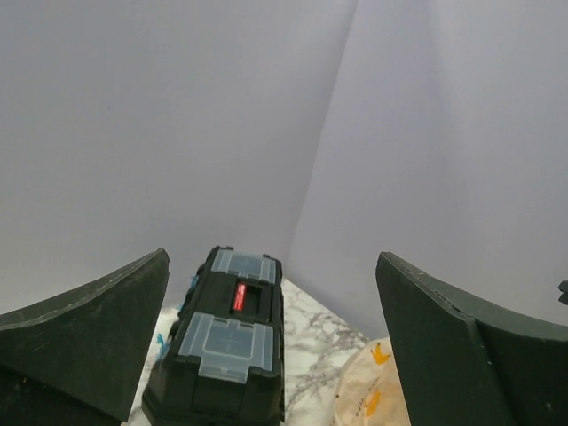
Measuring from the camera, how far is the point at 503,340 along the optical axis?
0.064m

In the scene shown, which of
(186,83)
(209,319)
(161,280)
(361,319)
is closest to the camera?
(161,280)

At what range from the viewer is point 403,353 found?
11.8 centimetres

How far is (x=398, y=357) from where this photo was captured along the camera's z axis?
0.403 feet

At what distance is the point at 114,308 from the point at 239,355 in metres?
0.468

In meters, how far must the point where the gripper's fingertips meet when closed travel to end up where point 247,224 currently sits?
0.871

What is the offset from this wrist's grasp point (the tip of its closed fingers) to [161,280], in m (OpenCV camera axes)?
(-0.045, 0.008, -0.005)

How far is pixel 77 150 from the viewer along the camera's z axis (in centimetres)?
62.1

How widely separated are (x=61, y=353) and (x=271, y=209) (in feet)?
3.230

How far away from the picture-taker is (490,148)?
775 mm

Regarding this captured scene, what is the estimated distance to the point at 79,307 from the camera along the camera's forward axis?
0.284 feet

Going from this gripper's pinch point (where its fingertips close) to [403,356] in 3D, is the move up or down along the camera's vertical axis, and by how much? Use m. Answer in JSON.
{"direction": "down", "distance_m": 0.029}

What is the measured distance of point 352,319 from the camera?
1069 millimetres

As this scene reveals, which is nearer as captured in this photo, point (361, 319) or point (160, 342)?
point (160, 342)

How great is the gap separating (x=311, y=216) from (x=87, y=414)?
1069mm

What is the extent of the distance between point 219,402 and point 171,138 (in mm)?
518

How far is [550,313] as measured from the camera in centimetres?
72.6

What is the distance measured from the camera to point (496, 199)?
2.545 feet

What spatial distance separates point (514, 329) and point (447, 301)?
2.3 centimetres

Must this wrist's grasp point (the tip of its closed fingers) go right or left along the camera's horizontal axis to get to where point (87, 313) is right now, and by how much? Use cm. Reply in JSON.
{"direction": "left", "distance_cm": 4.5}

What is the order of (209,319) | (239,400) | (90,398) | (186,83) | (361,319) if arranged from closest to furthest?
(90,398)
(239,400)
(209,319)
(186,83)
(361,319)

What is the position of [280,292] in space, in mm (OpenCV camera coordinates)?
(-12, 163, 755)

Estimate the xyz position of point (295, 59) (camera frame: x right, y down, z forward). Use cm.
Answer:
(2.5, -40.6, 89.3)

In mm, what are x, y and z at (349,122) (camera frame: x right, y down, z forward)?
(185, -280, 1020)

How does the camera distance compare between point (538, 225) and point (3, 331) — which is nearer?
point (3, 331)

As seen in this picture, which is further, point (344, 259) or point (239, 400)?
point (344, 259)

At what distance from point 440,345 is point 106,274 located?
2.639ft
